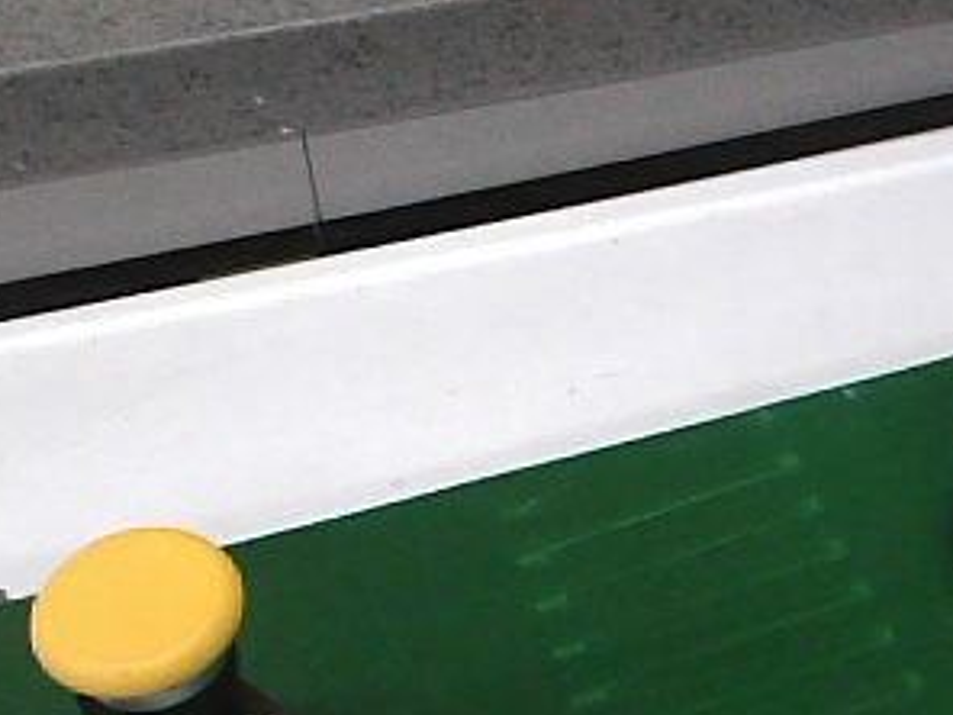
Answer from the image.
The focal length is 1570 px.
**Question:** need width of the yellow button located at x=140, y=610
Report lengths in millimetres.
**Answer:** Around 38 millimetres across.

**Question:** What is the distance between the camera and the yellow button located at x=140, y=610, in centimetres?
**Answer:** It's roughly 29.7 centimetres from the lens.

